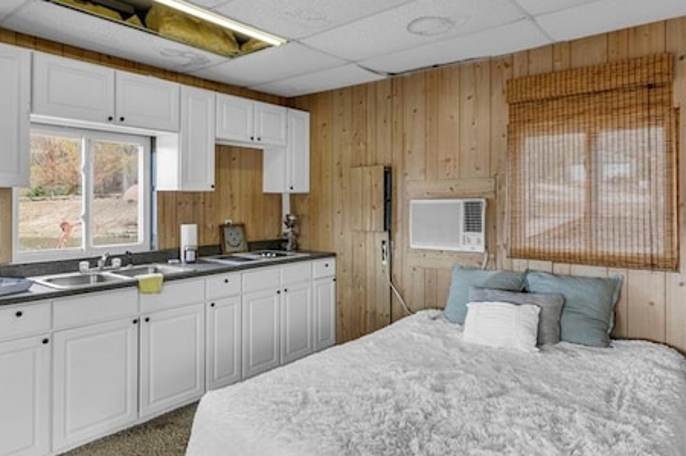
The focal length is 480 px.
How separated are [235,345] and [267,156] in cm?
176

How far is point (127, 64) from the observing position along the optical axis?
3389 mm

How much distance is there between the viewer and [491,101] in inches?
136

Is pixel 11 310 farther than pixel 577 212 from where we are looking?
No

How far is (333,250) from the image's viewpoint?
176 inches

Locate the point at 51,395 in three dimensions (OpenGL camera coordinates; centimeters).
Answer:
(-157, -89, -264)

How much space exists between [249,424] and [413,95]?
2.86m

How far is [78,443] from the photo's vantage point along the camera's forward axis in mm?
2759

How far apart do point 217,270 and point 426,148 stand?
185 centimetres

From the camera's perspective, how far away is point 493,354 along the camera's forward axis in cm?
265

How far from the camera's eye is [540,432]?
1.82 m

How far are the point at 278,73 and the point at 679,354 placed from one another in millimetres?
3221

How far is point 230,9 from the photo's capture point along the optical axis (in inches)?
100

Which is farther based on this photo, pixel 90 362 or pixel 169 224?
pixel 169 224

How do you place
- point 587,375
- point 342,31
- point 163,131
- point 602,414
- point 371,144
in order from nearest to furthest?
1. point 602,414
2. point 587,375
3. point 342,31
4. point 163,131
5. point 371,144

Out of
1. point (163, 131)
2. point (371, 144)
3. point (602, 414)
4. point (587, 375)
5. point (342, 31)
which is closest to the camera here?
point (602, 414)

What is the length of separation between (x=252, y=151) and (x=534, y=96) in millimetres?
2438

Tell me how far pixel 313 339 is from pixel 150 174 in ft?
6.32

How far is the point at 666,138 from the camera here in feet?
9.23

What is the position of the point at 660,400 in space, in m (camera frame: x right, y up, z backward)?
(1.35, -0.73, -2.13)

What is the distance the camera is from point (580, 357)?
260 centimetres

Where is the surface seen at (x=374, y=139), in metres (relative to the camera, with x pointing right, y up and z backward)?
(0.27, 0.77, -4.13)

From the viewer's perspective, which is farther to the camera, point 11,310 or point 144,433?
point 144,433
